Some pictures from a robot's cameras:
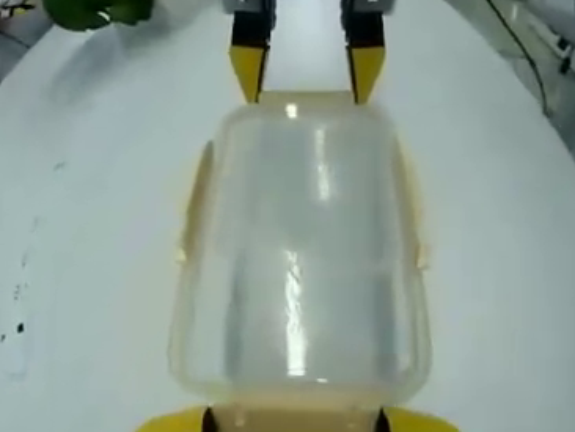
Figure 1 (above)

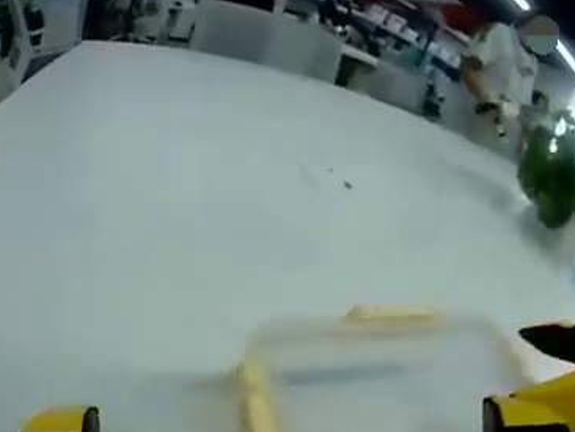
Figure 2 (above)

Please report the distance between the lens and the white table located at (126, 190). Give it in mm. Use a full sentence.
In camera coordinates, the white table located at (126, 190) has a depth of 283 mm.
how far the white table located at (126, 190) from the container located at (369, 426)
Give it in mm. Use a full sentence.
The real-world distance between the white table located at (126, 190) and the container located at (369, 426) is approximately 278 mm.
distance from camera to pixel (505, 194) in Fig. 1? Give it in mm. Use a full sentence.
The distance between the camera and pixel (505, 194) in Fig. 1 comes out to 252 mm.
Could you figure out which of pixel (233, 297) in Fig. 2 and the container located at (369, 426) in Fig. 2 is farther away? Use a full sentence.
Of pixel (233, 297) in Fig. 2 and the container located at (369, 426) in Fig. 2, the one with the larger depth is pixel (233, 297) in Fig. 2.
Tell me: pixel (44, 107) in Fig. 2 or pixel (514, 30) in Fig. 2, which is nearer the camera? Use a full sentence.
Of pixel (514, 30) in Fig. 2 and pixel (44, 107) in Fig. 2, the one nearer the lens is pixel (44, 107) in Fig. 2.
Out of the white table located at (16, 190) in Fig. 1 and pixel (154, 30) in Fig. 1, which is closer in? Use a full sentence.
Checking the white table located at (16, 190) in Fig. 1 against pixel (154, 30) in Fig. 1, the one with less depth is the white table located at (16, 190) in Fig. 1.
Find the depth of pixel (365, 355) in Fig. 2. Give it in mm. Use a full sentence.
The distance from the camera to pixel (365, 355) in Fig. 2 is 223 mm.
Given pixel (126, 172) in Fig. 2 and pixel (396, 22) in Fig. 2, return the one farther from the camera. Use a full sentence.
Comparing pixel (126, 172) in Fig. 2 with pixel (396, 22) in Fig. 2, the object at greater depth is pixel (396, 22) in Fig. 2.
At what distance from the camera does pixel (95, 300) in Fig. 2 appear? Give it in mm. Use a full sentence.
The distance between the lens and pixel (95, 300) in Fig. 2 is 187 mm.
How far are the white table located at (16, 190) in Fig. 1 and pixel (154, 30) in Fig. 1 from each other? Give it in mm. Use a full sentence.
The segment joining the white table located at (16, 190) in Fig. 1 and pixel (154, 30) in Fig. 1 has a length of 388 mm.
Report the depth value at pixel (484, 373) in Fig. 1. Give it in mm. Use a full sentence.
The range from the camera to pixel (484, 373) in Fig. 1 is 179 mm.
